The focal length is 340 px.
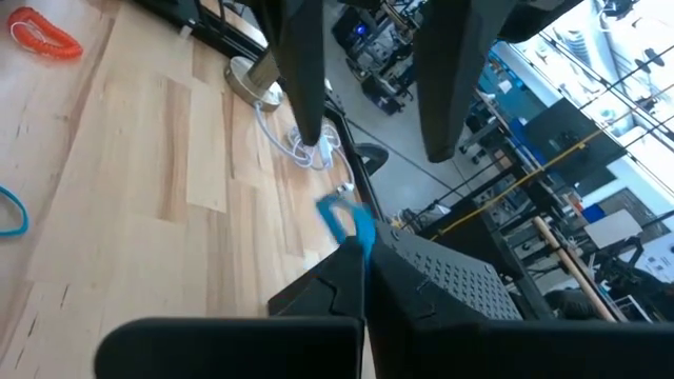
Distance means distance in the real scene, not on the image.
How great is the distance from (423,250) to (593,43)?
5.144 m

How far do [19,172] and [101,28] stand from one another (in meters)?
0.218

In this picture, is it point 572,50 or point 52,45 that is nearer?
point 52,45

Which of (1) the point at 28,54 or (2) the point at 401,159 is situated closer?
(1) the point at 28,54

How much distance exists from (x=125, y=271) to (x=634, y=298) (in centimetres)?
295.4

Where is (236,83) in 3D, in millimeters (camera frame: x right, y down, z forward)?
(-138, -151, 479)

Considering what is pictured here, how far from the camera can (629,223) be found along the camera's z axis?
220.1 cm

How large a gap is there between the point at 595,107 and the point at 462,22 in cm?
486.1

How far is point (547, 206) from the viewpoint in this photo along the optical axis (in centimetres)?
257.2

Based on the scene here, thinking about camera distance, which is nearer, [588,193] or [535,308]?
[535,308]

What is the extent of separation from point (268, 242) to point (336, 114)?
38.3cm

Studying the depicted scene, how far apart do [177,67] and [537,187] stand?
2.879 metres

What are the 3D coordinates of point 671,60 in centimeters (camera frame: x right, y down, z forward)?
(354.3, -137.5, 356.4)

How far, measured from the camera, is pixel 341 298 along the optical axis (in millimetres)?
65

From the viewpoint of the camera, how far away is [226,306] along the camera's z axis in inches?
10.98

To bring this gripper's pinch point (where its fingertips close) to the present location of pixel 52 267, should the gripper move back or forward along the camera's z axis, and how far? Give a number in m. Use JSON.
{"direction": "forward", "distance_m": 0.100}

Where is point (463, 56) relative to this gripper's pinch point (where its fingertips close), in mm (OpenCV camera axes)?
(34, -65, 7)

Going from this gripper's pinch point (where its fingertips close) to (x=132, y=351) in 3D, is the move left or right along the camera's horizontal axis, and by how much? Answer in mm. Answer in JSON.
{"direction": "left", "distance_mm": 30}

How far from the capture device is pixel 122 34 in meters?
0.384

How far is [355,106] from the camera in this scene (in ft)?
11.853

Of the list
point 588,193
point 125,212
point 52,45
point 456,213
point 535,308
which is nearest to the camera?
point 125,212

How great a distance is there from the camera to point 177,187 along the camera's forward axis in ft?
1.030

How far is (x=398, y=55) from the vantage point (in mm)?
4280

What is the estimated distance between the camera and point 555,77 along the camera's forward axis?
4163 mm

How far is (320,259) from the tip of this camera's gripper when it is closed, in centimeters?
29.9

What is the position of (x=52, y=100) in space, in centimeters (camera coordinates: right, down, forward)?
(-23.0, -7.4, 27.6)

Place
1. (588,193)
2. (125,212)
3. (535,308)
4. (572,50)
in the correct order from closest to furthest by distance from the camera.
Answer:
(125,212)
(535,308)
(588,193)
(572,50)
